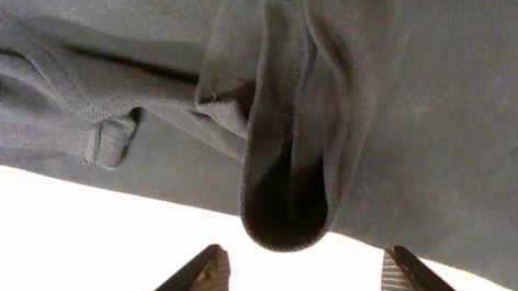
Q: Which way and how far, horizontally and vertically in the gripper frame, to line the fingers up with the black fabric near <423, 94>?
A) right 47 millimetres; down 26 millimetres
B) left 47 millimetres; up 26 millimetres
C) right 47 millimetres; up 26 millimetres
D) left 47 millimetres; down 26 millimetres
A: C) right 47 millimetres; up 26 millimetres
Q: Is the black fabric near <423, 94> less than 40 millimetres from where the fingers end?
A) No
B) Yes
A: A) No
